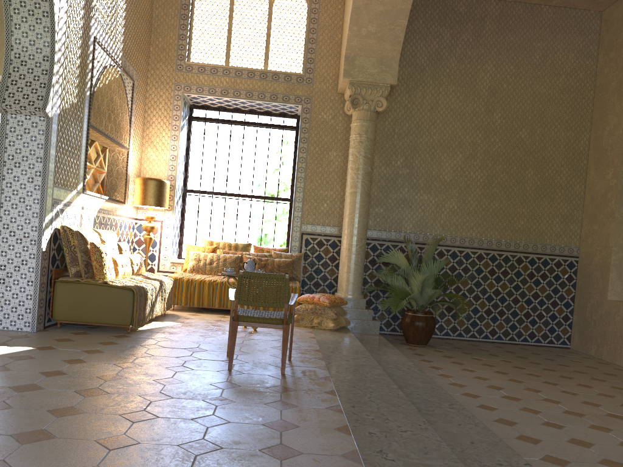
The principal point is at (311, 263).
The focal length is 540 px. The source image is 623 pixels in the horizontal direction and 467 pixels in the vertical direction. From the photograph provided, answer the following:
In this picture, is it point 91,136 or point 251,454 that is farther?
point 91,136

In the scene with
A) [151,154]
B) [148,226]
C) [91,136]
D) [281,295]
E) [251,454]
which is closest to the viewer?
[251,454]

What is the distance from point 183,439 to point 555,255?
38.4ft

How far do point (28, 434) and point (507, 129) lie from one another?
12.4m

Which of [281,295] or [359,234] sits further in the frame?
[359,234]

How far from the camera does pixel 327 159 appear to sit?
42.5ft

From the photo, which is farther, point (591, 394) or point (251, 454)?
point (591, 394)

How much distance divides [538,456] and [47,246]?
23.2ft

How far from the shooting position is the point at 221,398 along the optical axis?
5.27 m

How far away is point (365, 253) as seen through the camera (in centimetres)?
1234

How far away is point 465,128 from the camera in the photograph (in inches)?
517

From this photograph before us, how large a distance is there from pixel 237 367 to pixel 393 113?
8.55 metres

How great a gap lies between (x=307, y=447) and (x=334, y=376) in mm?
2529

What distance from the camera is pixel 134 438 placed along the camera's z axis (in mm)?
4038

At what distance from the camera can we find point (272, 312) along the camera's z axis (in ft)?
23.7

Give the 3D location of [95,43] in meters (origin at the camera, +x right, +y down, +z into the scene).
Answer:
(-3.69, -3.75, 9.18)

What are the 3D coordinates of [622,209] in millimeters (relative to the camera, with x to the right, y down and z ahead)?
(6946, -1208, 12023)

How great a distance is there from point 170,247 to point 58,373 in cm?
729

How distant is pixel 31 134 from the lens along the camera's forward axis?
25.3 feet

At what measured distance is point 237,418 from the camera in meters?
4.70

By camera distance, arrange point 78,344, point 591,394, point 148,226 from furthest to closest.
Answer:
point 148,226
point 591,394
point 78,344

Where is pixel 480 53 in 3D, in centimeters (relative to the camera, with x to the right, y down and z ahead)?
(410, -510, 1310)

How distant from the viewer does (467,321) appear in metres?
13.3
